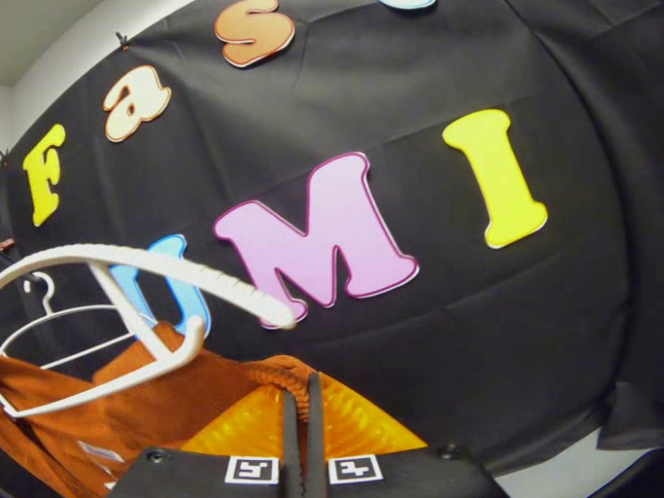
Operator: Find the depth of point 281,207. (Unit: inches)
Robot: Roughly 23.1 in.
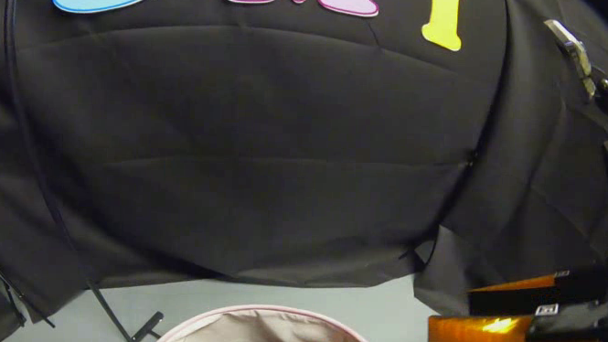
Operator: Find the depth of point 103,328. (Unit: inches)
Robot: Roughly 26.1 in.
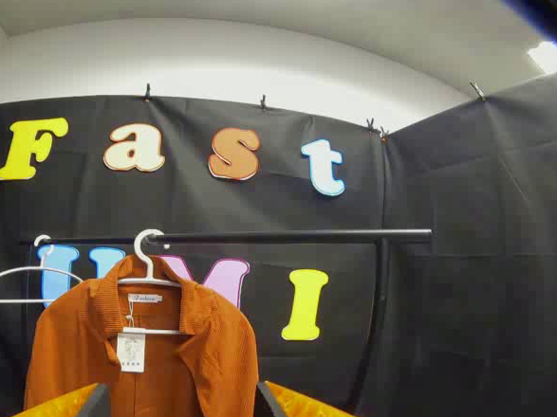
Operator: Find the depth of the orange corduroy shirt at 151,397. (Unit: inches)
Robot: Roughly 16.1 in.
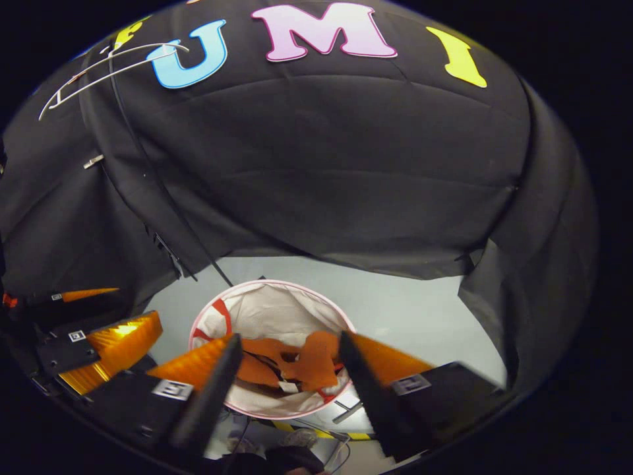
Operator: Find the depth of the floor at 403,297. (Unit: inches)
Robot: Roughly 36.2 in.
